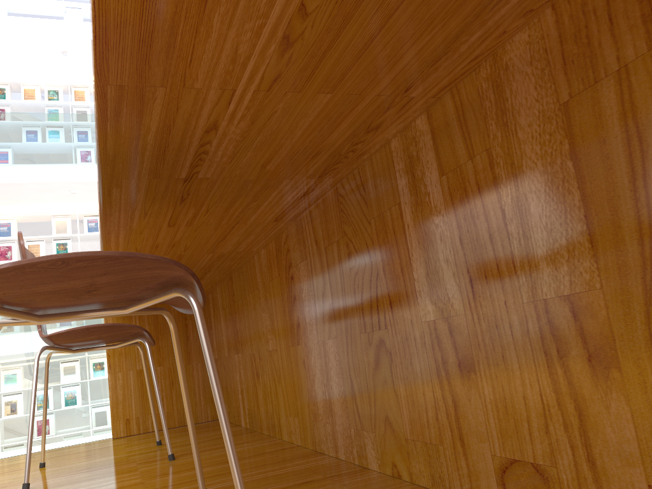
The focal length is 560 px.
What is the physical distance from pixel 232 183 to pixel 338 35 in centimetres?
48

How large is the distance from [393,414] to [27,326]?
193 cm

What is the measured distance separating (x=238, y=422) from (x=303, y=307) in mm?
984

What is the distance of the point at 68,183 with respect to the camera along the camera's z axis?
23.5ft

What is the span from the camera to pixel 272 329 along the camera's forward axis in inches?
64.9

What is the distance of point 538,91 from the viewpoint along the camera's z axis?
0.62 m

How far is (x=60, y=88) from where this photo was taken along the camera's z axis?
854 centimetres

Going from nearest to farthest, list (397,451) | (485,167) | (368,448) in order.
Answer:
(485,167) → (397,451) → (368,448)

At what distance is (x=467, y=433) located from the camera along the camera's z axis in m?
0.79

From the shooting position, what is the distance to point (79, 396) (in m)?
2.37

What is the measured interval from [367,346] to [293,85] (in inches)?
21.7

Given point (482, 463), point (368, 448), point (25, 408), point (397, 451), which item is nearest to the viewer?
point (482, 463)

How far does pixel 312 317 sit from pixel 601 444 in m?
0.82

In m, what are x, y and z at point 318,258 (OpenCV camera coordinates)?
(-0.02, 0.03, 1.27)

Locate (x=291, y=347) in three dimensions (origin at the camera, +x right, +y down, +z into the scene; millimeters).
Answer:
(-92, 273, 1497)

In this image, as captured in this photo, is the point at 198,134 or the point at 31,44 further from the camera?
the point at 31,44

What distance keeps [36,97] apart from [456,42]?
9123mm

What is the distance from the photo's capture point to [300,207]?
1.28m

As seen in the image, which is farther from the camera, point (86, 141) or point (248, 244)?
point (86, 141)

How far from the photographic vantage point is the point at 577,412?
60 cm

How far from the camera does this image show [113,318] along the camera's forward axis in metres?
2.44

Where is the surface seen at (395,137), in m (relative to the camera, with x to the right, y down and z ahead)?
(0.11, -0.17, 0.92)

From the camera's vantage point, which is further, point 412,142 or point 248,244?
point 248,244
